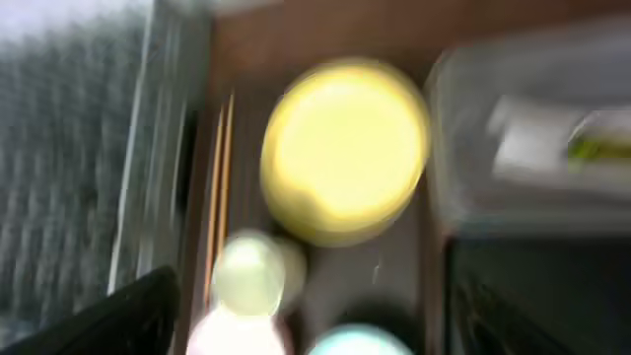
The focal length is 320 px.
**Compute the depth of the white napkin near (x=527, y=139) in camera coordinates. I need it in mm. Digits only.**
290

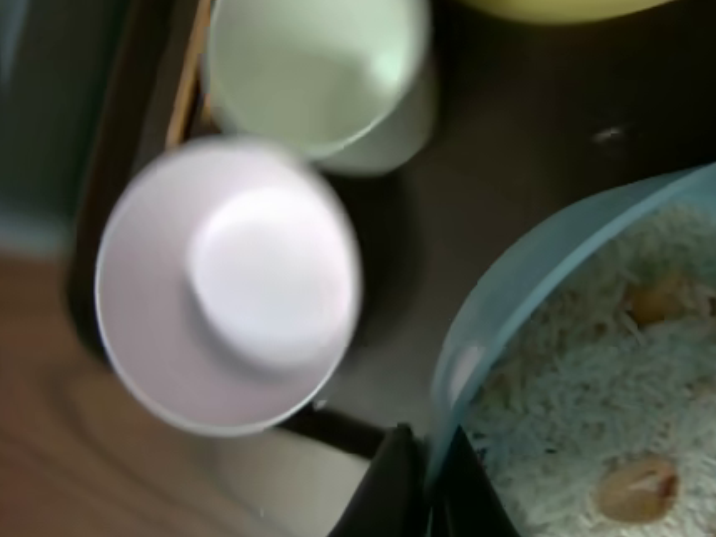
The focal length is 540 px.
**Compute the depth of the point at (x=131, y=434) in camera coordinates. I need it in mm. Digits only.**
295

